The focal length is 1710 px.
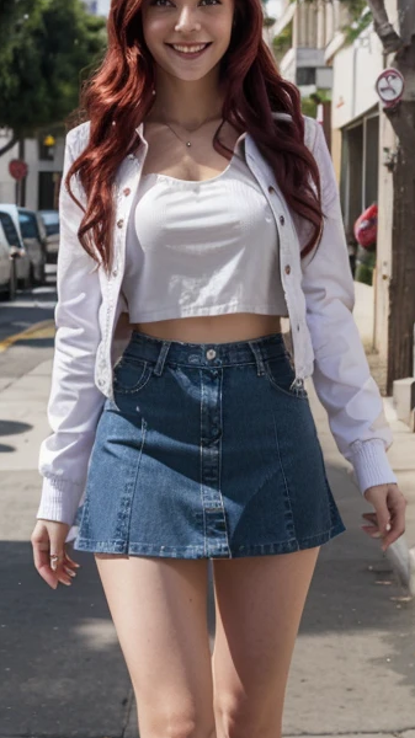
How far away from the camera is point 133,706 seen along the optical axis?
570 centimetres

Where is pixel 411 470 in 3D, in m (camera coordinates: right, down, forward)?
(1.29, 0.64, 10.76)

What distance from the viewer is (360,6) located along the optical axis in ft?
75.0

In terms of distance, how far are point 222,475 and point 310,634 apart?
3.96 metres

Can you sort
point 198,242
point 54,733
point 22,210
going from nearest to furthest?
point 198,242 < point 54,733 < point 22,210

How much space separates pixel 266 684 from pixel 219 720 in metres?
0.14

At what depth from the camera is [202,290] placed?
300 cm

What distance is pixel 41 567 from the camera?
3.19 metres

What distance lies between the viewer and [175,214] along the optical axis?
302 centimetres

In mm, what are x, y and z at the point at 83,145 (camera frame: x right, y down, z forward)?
(-229, -411, 3174)

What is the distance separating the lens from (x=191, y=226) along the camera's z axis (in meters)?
3.01

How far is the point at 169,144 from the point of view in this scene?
10.3ft

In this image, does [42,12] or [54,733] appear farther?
[42,12]

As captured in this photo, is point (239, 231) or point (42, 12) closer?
point (239, 231)

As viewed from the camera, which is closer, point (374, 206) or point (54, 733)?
point (54, 733)

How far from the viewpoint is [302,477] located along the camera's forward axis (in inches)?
121

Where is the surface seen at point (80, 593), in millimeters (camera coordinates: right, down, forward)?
(-568, 1005, 7601)

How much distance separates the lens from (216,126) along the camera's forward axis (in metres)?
3.18

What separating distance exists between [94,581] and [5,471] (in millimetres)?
3130

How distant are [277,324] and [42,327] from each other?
22.5 meters

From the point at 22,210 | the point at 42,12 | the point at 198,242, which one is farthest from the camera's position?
the point at 42,12

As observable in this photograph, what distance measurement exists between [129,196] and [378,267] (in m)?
13.2

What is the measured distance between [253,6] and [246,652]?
1.19 m
